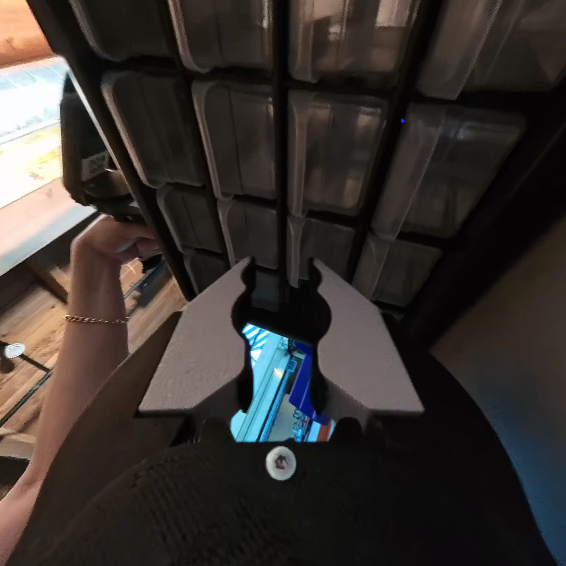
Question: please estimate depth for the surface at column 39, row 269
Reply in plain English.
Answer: 215.8 centimetres from the camera.

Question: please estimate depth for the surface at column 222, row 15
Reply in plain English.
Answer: 9.4 centimetres from the camera.

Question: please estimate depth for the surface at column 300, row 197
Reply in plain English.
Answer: 12.6 centimetres from the camera.

